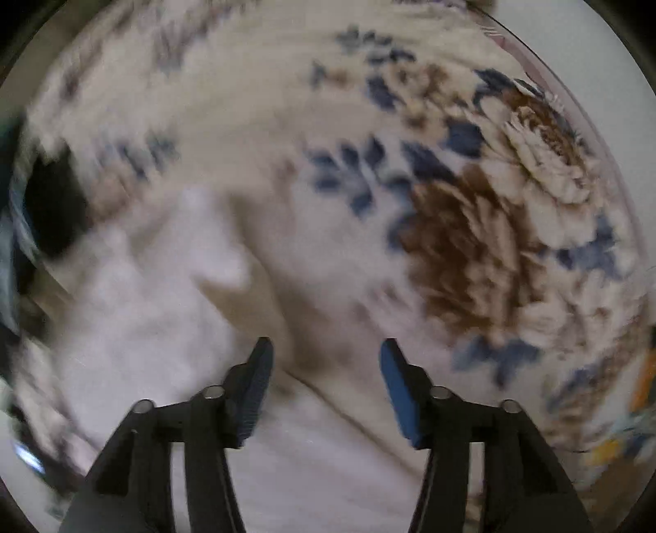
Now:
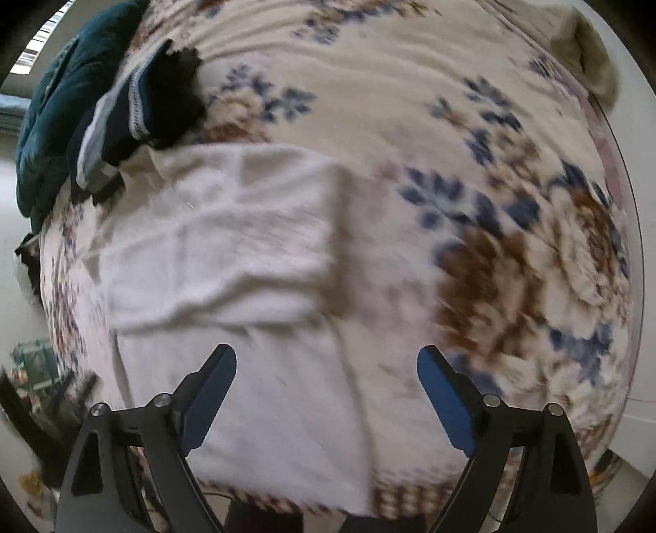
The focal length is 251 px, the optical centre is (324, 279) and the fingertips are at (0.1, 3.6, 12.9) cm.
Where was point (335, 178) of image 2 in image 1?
[228, 207]
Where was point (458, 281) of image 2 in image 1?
[433, 256]
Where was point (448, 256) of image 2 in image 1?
[405, 231]
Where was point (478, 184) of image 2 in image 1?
[399, 133]
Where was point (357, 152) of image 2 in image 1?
[242, 165]
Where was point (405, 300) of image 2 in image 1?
[379, 312]
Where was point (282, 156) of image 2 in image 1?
[164, 213]
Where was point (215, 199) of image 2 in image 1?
[123, 298]
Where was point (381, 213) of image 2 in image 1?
[299, 222]
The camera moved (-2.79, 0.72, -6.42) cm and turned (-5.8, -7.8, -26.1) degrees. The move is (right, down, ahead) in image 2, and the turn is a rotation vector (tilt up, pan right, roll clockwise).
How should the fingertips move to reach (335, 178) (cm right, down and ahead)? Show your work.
In image 1: (228, 207)
Lens distortion: too large to triangulate
Depth ~ 25.4 cm
Right of the camera ~ 1.2 cm
Down from the camera ~ -10.9 cm
From the fingertips = (right, down, depth) - fingertips = (1.2, -10.9, 25.4) - (0.1, 3.6, 12.9) = (1.1, -14.5, 12.5) cm
Between the fingers? no
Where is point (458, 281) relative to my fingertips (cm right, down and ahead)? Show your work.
In image 1: (433, 256)
Lens distortion: too large to triangulate
Depth ~ 23.2 cm
Right of the camera ~ 13.9 cm
Down from the camera ~ 0.3 cm
From the fingertips = (right, down, depth) - fingertips = (13.9, 0.3, 23.2) - (0.1, 3.6, 12.9) = (13.8, -3.3, 10.3) cm
Between the fingers? no
